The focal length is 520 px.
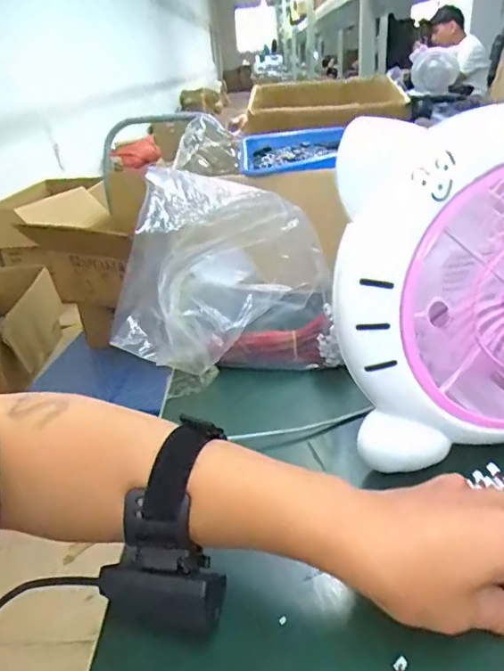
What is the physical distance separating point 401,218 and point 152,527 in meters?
0.239

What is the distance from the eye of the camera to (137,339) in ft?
1.786

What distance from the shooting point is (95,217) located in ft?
4.793

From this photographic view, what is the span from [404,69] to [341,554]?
8.993 ft

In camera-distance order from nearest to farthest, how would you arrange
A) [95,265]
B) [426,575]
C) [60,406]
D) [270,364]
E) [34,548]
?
[426,575]
[60,406]
[270,364]
[34,548]
[95,265]

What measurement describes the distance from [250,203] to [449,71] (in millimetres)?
2260

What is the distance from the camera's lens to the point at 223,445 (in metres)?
0.298

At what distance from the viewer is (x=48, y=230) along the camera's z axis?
111.0cm

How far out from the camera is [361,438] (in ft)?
1.280

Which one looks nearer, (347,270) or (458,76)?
(347,270)

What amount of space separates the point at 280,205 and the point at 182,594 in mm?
314

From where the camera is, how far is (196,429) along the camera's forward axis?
11.97 inches

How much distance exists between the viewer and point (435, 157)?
12.48 inches

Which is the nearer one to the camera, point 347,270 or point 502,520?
point 502,520

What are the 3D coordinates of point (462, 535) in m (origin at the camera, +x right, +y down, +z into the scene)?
(0.105, 0.100, 0.258)

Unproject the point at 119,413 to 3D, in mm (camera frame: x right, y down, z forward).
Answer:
(-76, 45, 300)

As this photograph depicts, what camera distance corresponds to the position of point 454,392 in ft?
1.489

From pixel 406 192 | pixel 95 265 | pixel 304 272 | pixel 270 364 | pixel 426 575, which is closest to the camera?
pixel 426 575

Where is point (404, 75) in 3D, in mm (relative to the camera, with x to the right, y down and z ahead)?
(722, -1232, 2452)

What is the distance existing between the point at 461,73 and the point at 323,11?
659 millimetres

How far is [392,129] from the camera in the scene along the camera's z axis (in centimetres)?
32.5

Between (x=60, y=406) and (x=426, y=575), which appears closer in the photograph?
(x=426, y=575)

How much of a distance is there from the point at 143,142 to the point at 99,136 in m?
0.180
